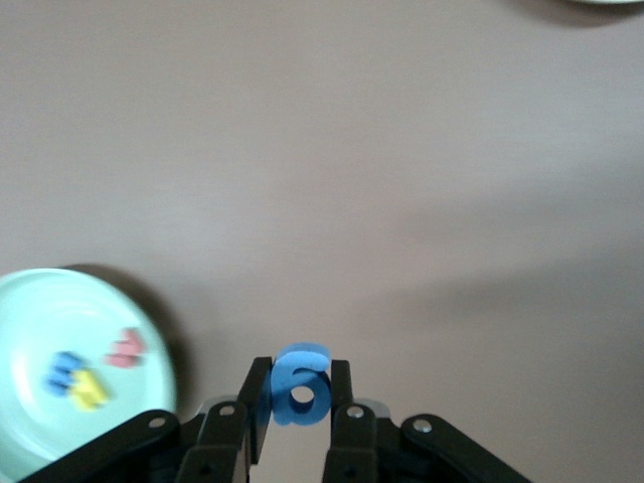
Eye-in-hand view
<question>How far back from the lens is the spot at pixel (x=212, y=129)?
A: 0.17 m
B: 0.32 m</question>
<answer>B</answer>
<question>Estimate the real-world distance between the spot at pixel (x=397, y=108) and the spot at pixel (x=557, y=218).
A: 0.08 m
B: 0.11 m
C: 0.21 m
D: 0.15 m</question>
<answer>D</answer>
<question>Please determine whether the spot at pixel (x=125, y=444) is closer to the camera than the spot at pixel (x=397, y=108).
A: No
B: Yes</question>
<answer>B</answer>
<question>Camera-to-spot at pixel (x=424, y=398) range?
A: 0.03 m
B: 0.15 m
C: 0.07 m
D: 0.32 m</question>
<answer>D</answer>
<question>Distance, the spot at pixel (x=424, y=398) to the spot at pixel (x=212, y=129)?
A: 0.43 m
B: 0.28 m</question>
<answer>B</answer>
<question>Are the camera and the spot at pixel (x=94, y=206) less than 0.2 m apart?
A: Yes
B: No</question>
<answer>B</answer>
<question>Is the spot at pixel (x=532, y=239) out past 0.4 m from the camera?
A: Yes
B: No</question>
<answer>B</answer>
